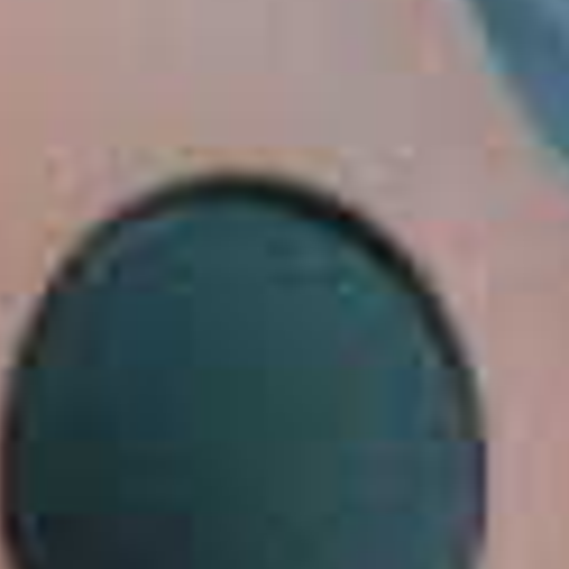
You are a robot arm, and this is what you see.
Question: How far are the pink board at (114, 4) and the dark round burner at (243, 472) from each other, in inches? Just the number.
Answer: 3.2

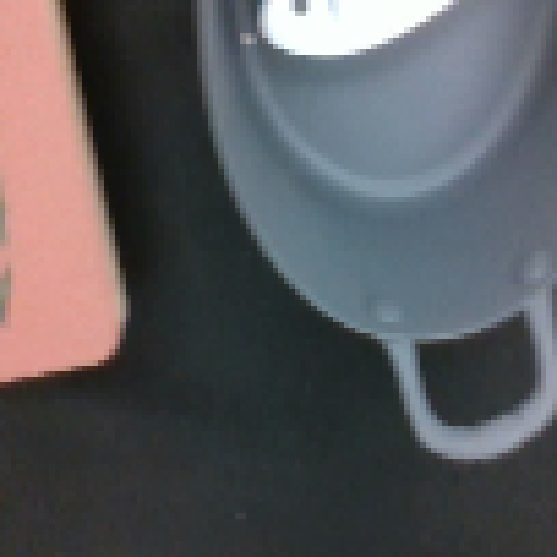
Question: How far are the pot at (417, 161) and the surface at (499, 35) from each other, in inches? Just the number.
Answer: 1.5

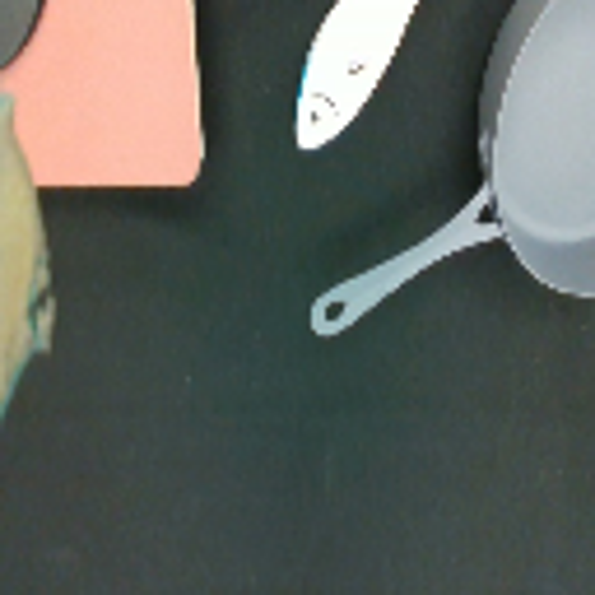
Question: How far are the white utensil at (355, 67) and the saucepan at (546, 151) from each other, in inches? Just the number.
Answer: 4.6

